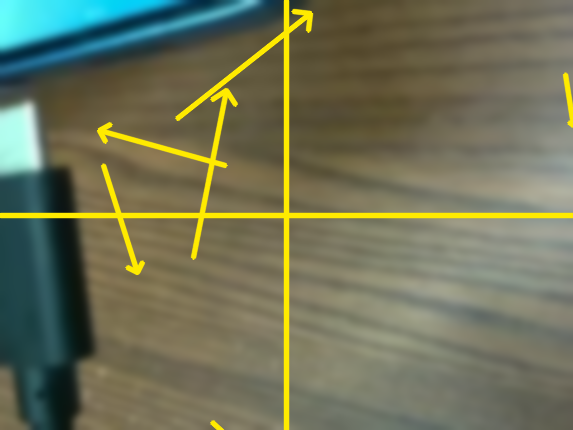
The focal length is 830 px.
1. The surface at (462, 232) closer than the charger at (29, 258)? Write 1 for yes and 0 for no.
0
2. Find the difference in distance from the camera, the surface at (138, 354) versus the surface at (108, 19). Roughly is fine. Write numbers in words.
Eight inches
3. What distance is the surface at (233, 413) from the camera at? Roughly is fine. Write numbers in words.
Eleven inches
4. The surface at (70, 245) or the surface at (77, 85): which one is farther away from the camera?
The surface at (77, 85)
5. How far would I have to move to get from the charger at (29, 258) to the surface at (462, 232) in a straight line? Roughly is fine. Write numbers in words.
Seven inches
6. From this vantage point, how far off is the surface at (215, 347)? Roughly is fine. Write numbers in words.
Eleven inches
